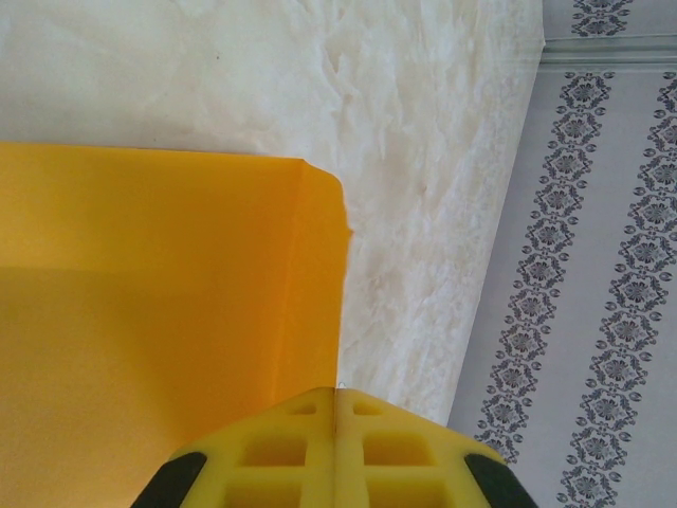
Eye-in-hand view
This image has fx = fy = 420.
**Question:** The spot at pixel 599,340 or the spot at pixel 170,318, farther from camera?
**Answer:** The spot at pixel 599,340.

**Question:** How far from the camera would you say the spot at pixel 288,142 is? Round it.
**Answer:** 6 inches.

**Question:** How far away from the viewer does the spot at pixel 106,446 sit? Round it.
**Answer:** 4 inches.

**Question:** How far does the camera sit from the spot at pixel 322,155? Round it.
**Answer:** 7 inches.

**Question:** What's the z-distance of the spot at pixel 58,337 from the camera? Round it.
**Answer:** 4 inches.

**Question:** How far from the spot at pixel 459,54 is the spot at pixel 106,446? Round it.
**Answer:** 13 inches.

